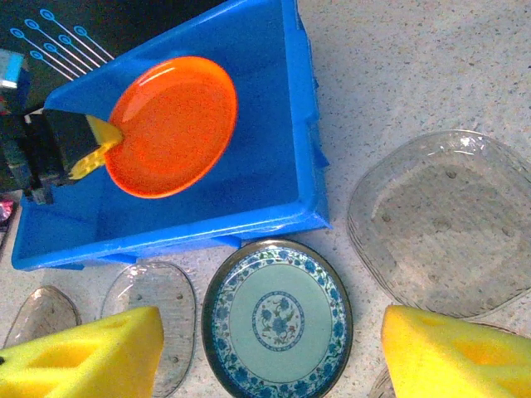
Which half of the photo would you search to find the orange plate at (176, 114), right or left? Left.
After a vertical flip of this frame, where would the orange plate at (176, 114) appear: left or right? Left.
